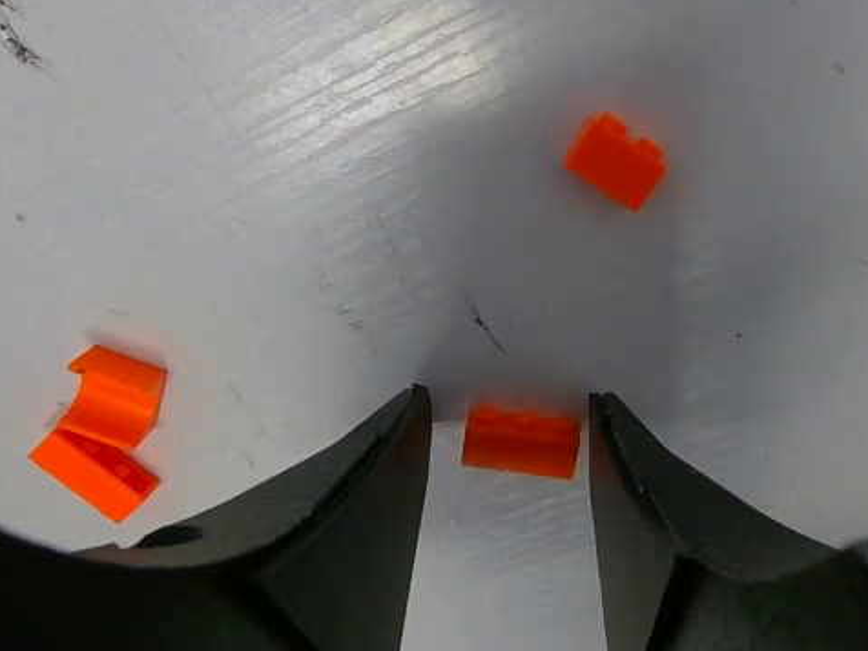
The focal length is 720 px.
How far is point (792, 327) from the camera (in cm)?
14.3
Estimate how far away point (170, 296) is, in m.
0.143
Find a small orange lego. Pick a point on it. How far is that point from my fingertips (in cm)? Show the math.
Where the fingertips would meet: pixel (507, 405), depth: about 14.9 cm
Small orange lego: pixel (97, 471), depth: about 15.3 cm
Ahead = object depth - fingertip depth = 15.3 - 14.9 = 0.4 cm
Right of the fingertips: about -8.9 cm
Down from the fingertips: about 1.5 cm
Straight-line distance = sqrt(ahead^2 + right^2 + down^2) = sqrt(0.4^2 + (-8.9)^2 + 1.5^2) = 9.0 cm
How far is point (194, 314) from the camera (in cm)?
14.5
